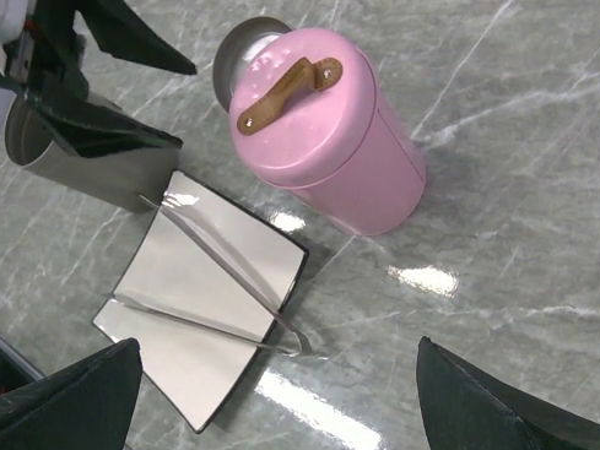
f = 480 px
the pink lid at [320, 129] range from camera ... 30.6 centimetres
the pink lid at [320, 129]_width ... 10.3 centimetres
